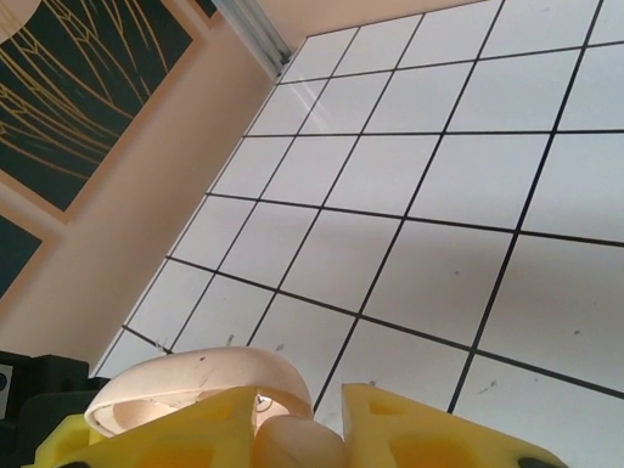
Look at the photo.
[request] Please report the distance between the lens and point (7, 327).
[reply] around 0.550 metres
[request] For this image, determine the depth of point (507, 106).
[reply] around 0.451 metres
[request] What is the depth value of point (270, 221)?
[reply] around 0.540 metres
